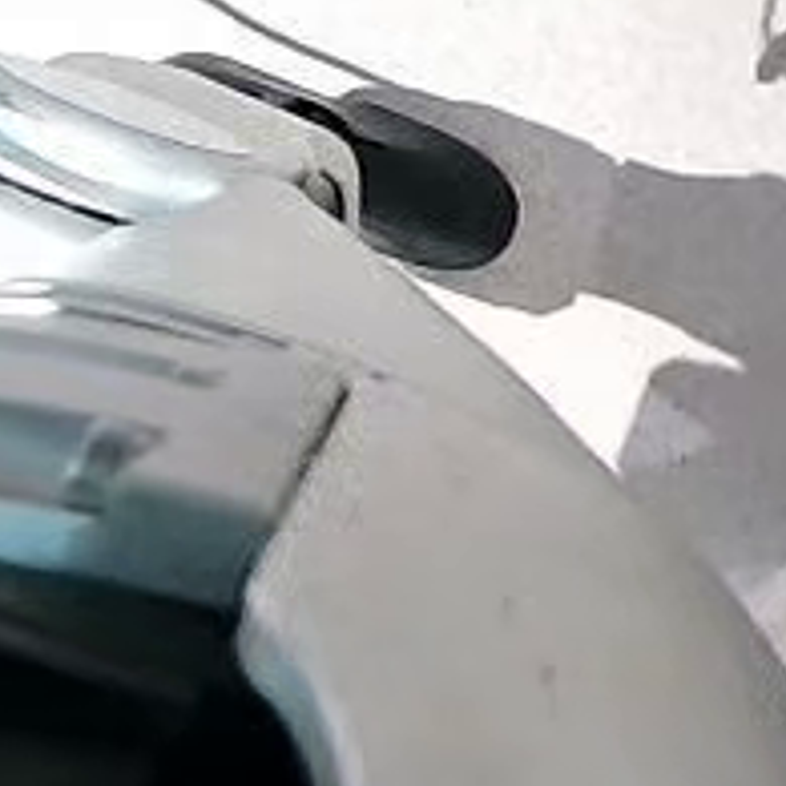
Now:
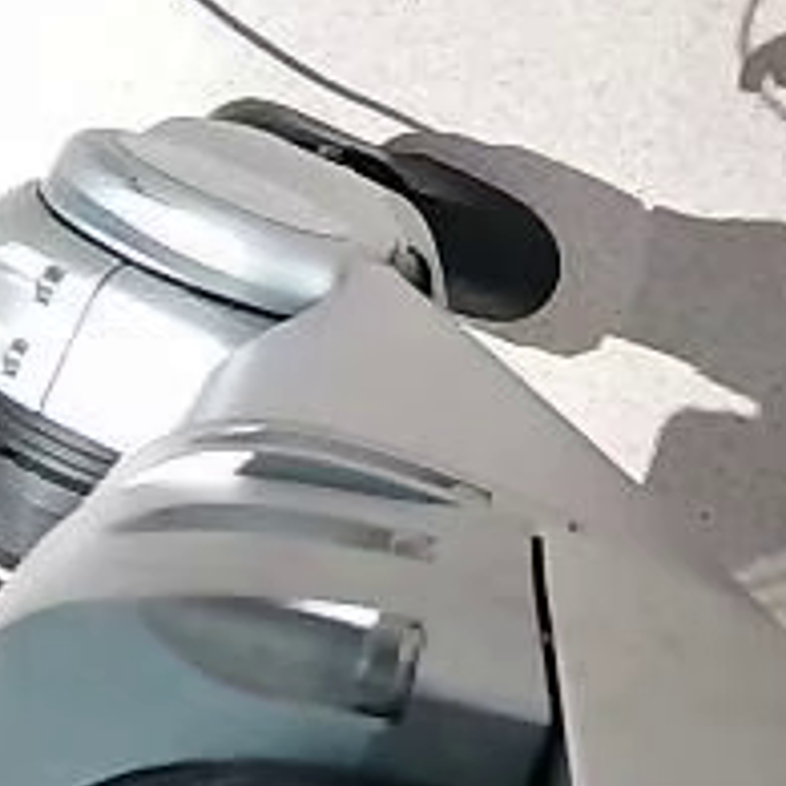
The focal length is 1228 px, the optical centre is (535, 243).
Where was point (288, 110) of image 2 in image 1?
[231, 61]
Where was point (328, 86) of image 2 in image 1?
[291, 46]
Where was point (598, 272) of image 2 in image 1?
[566, 226]
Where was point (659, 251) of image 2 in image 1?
[627, 202]
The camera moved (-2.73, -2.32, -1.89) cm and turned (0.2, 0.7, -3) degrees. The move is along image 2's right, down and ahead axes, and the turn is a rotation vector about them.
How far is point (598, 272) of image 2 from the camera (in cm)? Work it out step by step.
In image 1: (566, 226)
Lens distortion: small
With the camera's turn undone = (566, 226) rotated by (-0.2, -0.7, 3) degrees = (552, 232)
Shift in x = 552 - 598 = -46 px
Pixels from centre = 552 - 535 = 17 px
Depth = (focal length * move right - pixels from centre * move ahead) / shift = (1228 * (-2.73) - 17 * (-1.89)) / (-46) = (-3352.44 - (-32.13)) / (-46) = -3320.31 / (-46) = 72.2 cm
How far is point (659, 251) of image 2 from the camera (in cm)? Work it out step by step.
In image 1: (627, 202)
Lens distortion: small
With the camera's turn undone = (627, 202) rotated by (-0.2, -0.7, 3) degrees = (614, 211)
Shift in x = 614 - 659 = -45 px
Pixels from centre = 614 - 535 = 79 px
Depth = (focal length * move right - pixels from centre * move ahead) / shift = (1228 * (-2.73) - 79 * (-1.89)) / (-45) = (-3352.44 - (-149.31)) / (-45) = -3203.13 / (-45) = 71.2 cm
